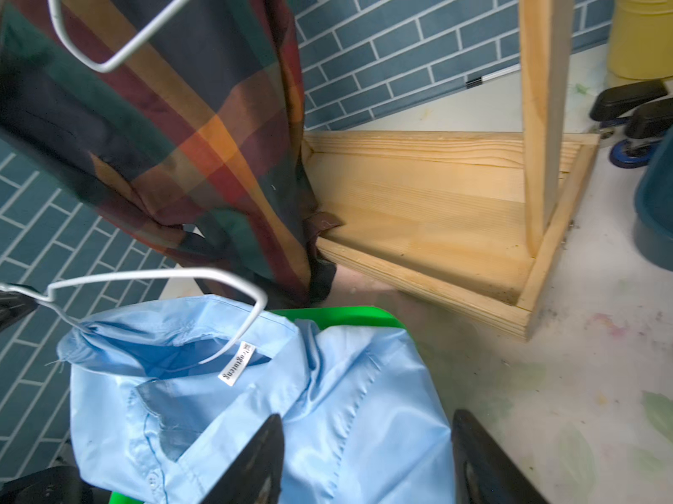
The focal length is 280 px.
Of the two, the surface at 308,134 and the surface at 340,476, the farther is the surface at 308,134.
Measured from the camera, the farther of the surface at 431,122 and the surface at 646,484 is the surface at 431,122.
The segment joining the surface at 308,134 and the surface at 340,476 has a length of 0.646 meters.
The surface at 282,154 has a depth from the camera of 0.408 meters.
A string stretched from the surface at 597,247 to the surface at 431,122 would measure 0.359 meters.
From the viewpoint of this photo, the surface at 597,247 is 0.294 meters away.
